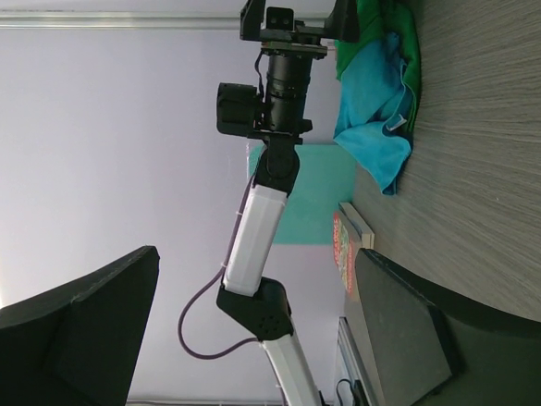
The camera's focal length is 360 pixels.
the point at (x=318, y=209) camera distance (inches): 35.1
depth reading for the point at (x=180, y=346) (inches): 39.3
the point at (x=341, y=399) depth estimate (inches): 36.3
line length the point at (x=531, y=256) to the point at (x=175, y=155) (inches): 28.9
